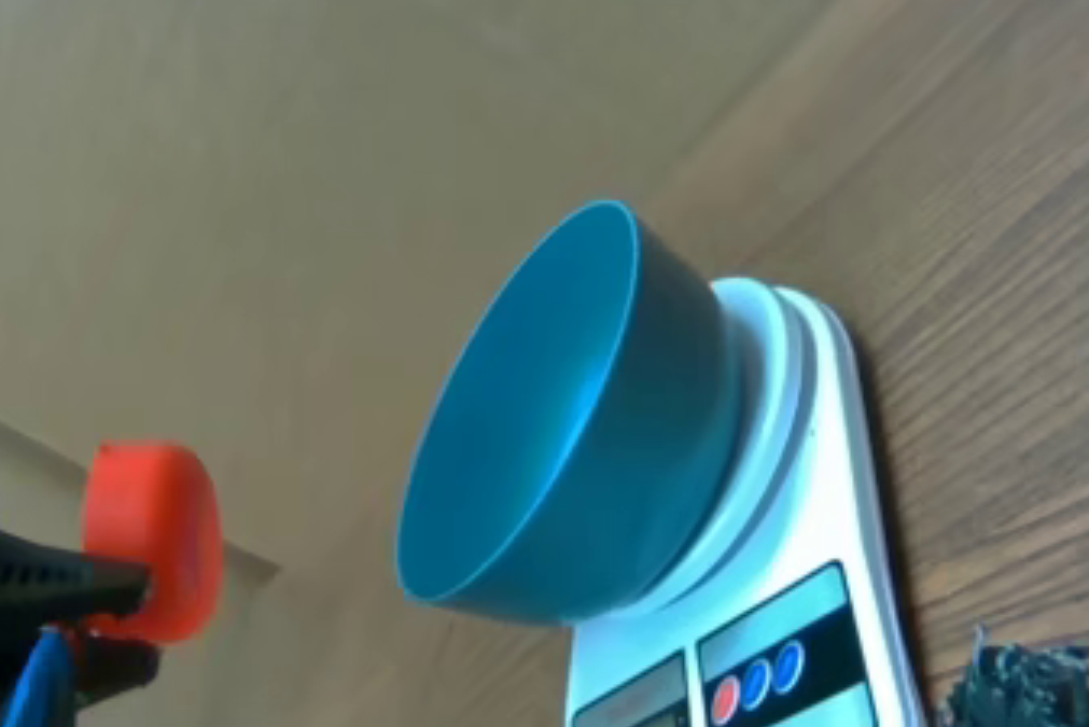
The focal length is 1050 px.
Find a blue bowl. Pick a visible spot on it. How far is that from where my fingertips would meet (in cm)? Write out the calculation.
Where the fingertips would meet: at (445, 698), depth: about 9.5 cm
Blue bowl: at (515, 557), depth: about 33.4 cm
Ahead = object depth - fingertip depth = 33.4 - 9.5 = 23.9 cm
Right of the fingertips: about 2.2 cm
Down from the fingertips: about 4.3 cm
Straight-line distance = sqrt(ahead^2 + right^2 + down^2) = sqrt(23.9^2 + 2.2^2 + 4.3^2) = 24.4 cm
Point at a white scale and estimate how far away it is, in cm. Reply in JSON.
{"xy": [748, 702], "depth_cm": 32.3}
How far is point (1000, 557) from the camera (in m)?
0.289
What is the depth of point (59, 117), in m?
0.759
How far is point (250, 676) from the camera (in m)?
0.974
